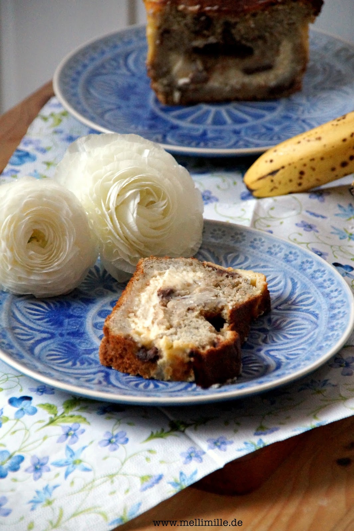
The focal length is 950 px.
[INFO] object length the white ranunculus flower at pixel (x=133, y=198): 0.085 m
